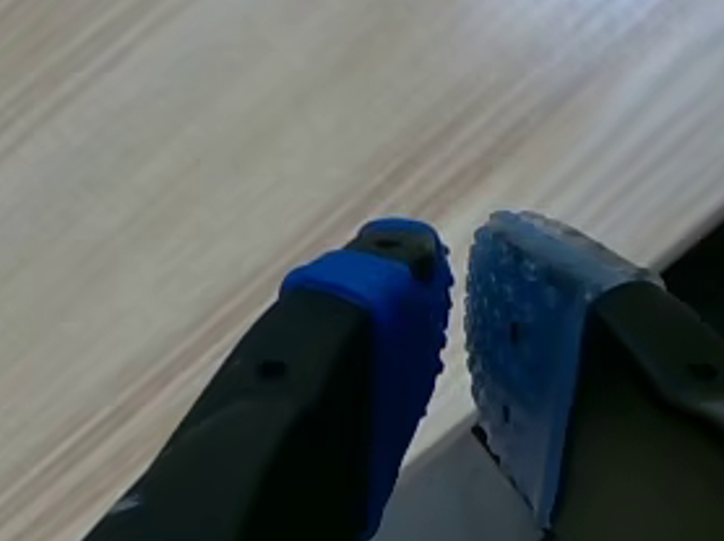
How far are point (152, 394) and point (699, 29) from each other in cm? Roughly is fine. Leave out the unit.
15

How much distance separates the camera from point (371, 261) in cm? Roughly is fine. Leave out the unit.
11

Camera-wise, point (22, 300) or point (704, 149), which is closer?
point (704, 149)

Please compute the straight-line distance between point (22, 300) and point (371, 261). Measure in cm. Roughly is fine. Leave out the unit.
17

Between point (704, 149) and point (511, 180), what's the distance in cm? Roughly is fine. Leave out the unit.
4

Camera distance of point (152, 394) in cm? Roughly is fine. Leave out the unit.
24

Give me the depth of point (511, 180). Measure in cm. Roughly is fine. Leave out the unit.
22

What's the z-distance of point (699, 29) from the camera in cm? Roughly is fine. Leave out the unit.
21

